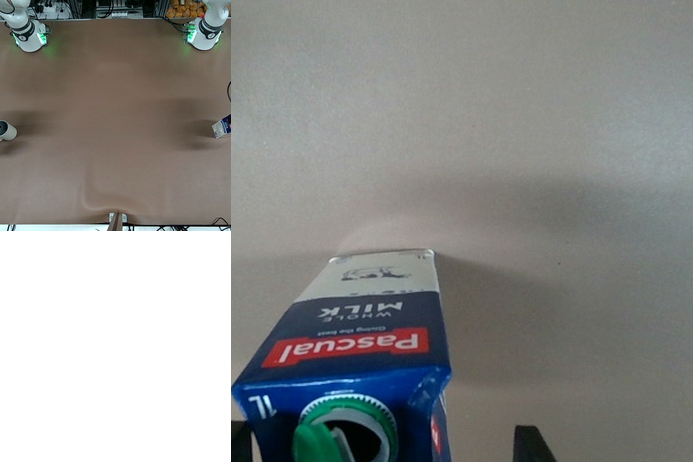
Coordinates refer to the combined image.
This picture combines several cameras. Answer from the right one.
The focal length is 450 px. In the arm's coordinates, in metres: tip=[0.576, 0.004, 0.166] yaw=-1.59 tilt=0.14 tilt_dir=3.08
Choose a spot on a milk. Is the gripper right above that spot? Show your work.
Milk: at (363, 345)
Going straight down, the gripper lands at: (383, 449)
Gap right in the picture ~ -0.006 m
Gap up in the picture ~ 0.039 m
Picture right, in the arm's axes = (cos(yaw), sin(yaw)) = (cos(-1.59), sin(-1.59)) = (-0.019, -1.000)
Picture up, in the arm's axes = (-sin(yaw), cos(yaw)) = (1.000, -0.019)
Move = gap right * picture right + gap up * picture up = -0.006 * (-0.019, -1.000) + 0.039 * (1.000, -0.019) = (0.039, 0.005) m
Target = tip + move = (0.576, 0.004) + (0.039, 0.005) = (0.615, 0.009) m
Length of the move = sqrt(0.039**2 + 0.005**2) = 0.039 m
Lined up (within 0.02 m)? 0.039 >= 0.02, so no
